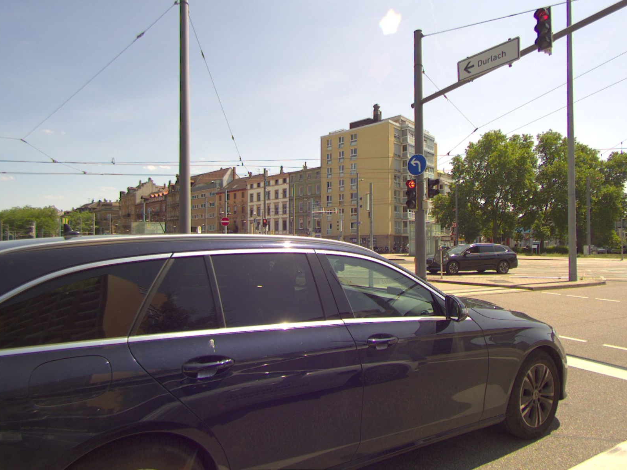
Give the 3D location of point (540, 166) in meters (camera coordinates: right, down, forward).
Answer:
(35.62, -10.36, 62.25)

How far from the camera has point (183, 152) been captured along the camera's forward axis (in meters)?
9.00

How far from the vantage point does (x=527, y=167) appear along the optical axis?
201ft

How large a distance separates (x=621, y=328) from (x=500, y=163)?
5788 centimetres

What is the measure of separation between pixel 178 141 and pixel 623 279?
16.6 m

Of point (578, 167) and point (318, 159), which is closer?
point (578, 167)

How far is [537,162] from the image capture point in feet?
225

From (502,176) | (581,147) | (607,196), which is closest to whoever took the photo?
(502,176)

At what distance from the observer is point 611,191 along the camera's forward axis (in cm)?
6314

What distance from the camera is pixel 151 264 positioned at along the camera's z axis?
1.79 meters

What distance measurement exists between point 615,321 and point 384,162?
209 feet

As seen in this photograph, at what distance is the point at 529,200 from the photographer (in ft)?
215

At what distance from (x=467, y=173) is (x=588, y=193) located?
17.9m

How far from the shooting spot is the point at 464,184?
67.7 meters

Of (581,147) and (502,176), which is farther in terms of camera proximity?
(581,147)

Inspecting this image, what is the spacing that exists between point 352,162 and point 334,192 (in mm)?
6531

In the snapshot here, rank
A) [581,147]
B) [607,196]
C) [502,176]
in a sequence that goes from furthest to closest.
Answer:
1. [581,147]
2. [607,196]
3. [502,176]

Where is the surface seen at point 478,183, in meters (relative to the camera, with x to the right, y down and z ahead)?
(30.52, -9.06, 73.00)

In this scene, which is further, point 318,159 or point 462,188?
point 318,159

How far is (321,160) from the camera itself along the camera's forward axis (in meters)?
78.5

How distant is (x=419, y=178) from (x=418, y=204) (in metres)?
4.77

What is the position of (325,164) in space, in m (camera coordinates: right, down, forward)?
(2.40, -13.63, 77.85)

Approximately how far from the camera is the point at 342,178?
74982 millimetres
